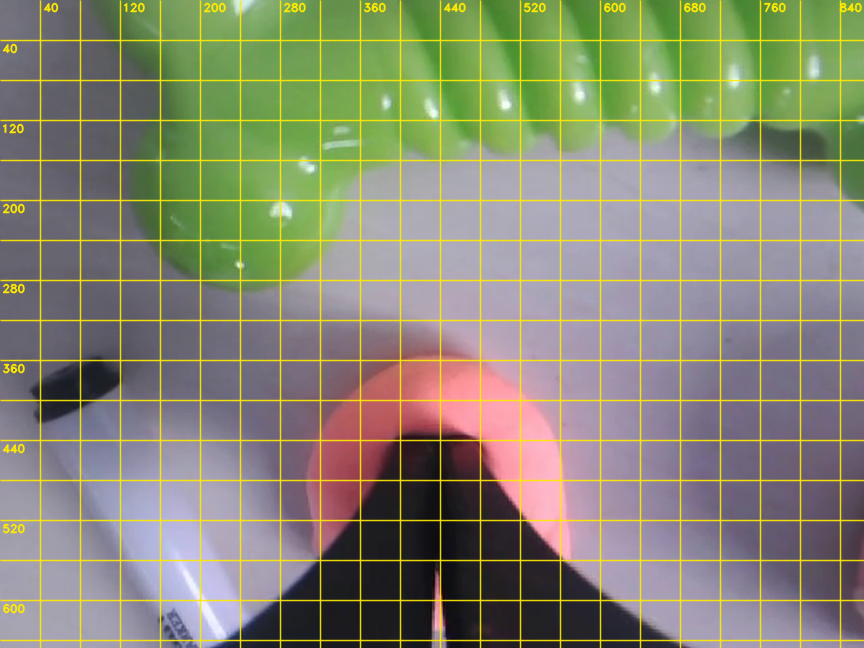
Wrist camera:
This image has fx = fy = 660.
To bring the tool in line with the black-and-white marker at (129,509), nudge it left.
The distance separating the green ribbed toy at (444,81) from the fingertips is 0.070 metres.
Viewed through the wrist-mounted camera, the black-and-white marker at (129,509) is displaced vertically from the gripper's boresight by 0.006 metres down.
